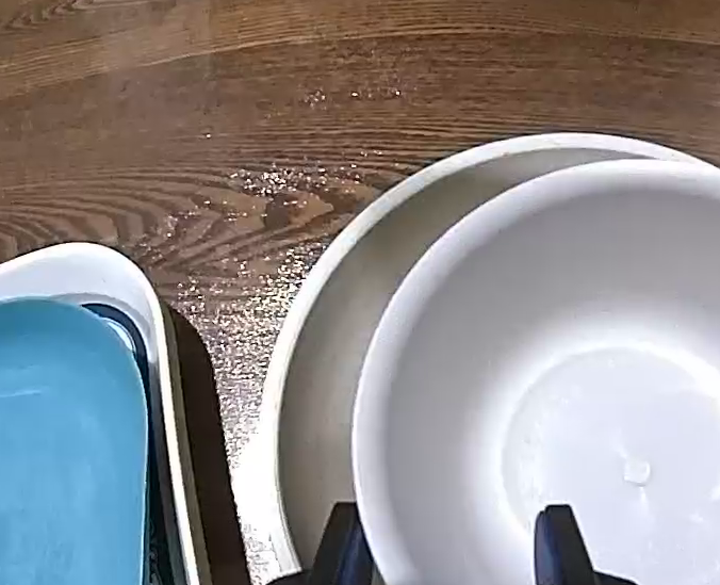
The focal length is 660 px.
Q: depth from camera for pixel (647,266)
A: approx. 136 mm
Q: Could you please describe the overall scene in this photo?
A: Several pieces of plain kitchenware rest on a brown wood-grain surface, with round white bowls on the right and a blue container nested in a white one on the left. Bright light glints off the surface between them. The dark tips of a gripper are visible at the bottom edge.
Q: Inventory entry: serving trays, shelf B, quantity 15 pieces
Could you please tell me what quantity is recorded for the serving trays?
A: 15 pieces
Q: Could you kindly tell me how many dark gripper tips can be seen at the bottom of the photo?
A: There are two dark gripper tips.
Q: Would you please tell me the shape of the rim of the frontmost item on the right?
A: Round, like a circle
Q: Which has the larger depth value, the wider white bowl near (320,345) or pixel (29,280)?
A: pixel (29,280)
